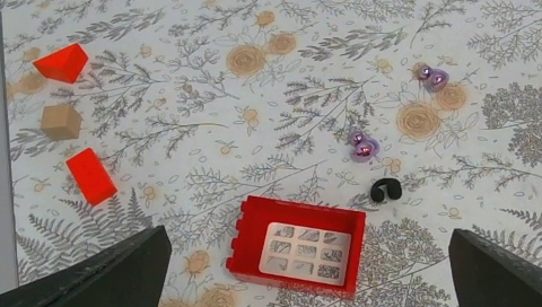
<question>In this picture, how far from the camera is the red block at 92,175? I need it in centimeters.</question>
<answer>45.1</answer>
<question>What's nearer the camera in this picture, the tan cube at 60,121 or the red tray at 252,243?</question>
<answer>red tray</answer>
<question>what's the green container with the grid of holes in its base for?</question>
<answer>the container with the holes in its base is red, not green, and its purpose isn't clear from the photo.</answer>
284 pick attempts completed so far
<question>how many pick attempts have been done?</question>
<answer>284 pick attempts</answer>
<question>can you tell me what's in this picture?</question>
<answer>a red open container, a few blocks, some shiny purple pieces and a small black object are spread out on a floral patterned cloth, with dark gripper fingers at the bottom corners.</answer>
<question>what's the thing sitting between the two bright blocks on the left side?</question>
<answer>it's a small tan cube that looks like wood.</answer>
